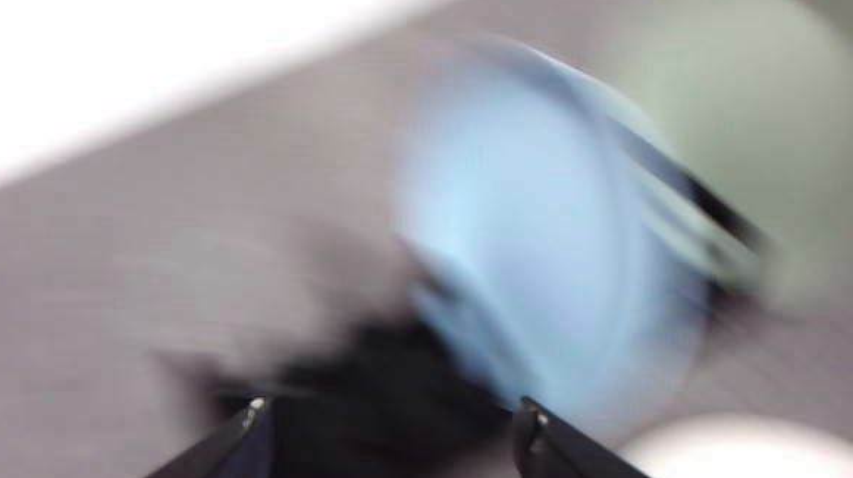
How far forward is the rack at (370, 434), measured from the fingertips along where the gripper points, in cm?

27.0 centimeters

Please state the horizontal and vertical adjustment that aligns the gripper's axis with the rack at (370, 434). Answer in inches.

left: 0.7 inches, down: 6.8 inches

